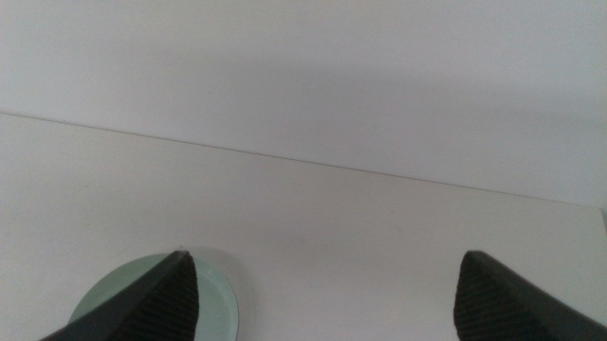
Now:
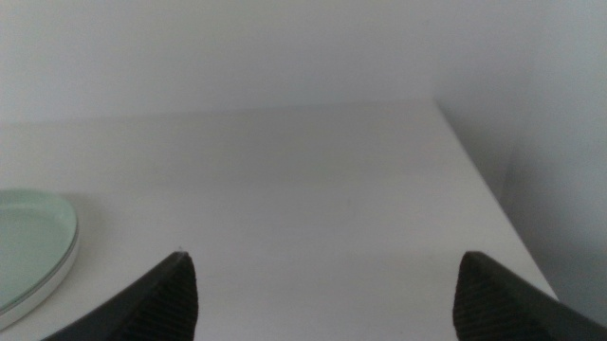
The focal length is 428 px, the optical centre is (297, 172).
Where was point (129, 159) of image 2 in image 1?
[276, 218]
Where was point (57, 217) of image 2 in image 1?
[217, 290]
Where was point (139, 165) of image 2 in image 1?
[285, 229]
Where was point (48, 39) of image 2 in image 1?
[219, 84]
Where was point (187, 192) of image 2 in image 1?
[327, 285]
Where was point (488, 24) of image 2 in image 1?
out of view
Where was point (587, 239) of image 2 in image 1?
out of view
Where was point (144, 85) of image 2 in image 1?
[298, 134]
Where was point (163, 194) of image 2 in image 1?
[306, 281]
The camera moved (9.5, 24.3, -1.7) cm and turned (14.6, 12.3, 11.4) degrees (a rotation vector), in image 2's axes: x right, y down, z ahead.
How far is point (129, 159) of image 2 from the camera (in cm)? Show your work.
Match in image 1: (276, 218)
Lens distortion: small
Corrected for the turn = (276, 218) rotated by (-14.6, -12.3, -11.4) degrees = (199, 351)
Shift in y = 351 - 159 = 192 px
Pixels from centre = 351 - 172 = 179 px
Depth = (focal length * move down - pixels from centre * move ahead) / shift = (428 * 24.3 - 179 * (-1.7)) / 192 = (10400.4 - (-304.3)) / 192 = 10704.7 / 192 = 55.8 cm
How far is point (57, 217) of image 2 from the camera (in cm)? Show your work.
Match in image 1: (217, 290)
Lens distortion: small
Corrected for the turn = (217, 290) rotated by (-14.6, -12.3, -11.4) degrees = (143, 459)
Shift in y = 459 - 217 = 242 px
Pixels from centre = 459 - 172 = 287 px
Depth = (focal length * move down - pixels from centre * move ahead) / shift = (428 * 24.3 - 287 * (-1.7)) / 242 = (10400.4 - (-487.9)) / 242 = 10888.3 / 242 = 45.0 cm
